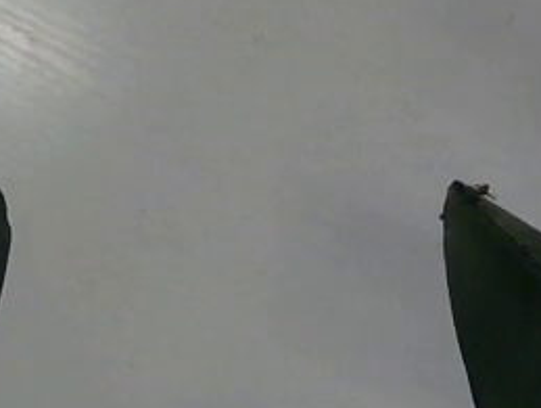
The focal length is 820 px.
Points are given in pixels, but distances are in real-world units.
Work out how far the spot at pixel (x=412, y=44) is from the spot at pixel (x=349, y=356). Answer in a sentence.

The estimated distance from the spot at pixel (x=349, y=356) to the spot at pixel (x=412, y=44) is 14 centimetres.

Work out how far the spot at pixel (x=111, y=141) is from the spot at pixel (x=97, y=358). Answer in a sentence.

The estimated distance from the spot at pixel (x=97, y=358) to the spot at pixel (x=111, y=141) is 10 centimetres.

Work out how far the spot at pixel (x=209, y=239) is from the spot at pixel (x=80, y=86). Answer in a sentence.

The estimated distance from the spot at pixel (x=80, y=86) to the spot at pixel (x=209, y=239) is 8 centimetres.

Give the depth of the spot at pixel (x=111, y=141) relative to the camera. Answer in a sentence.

From where the picture was taken, the spot at pixel (x=111, y=141) is about 34 centimetres away.

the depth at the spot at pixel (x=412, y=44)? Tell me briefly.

The spot at pixel (x=412, y=44) sits 32 centimetres from the camera.

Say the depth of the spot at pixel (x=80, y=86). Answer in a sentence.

The camera is separated from the spot at pixel (x=80, y=86) by 33 centimetres.

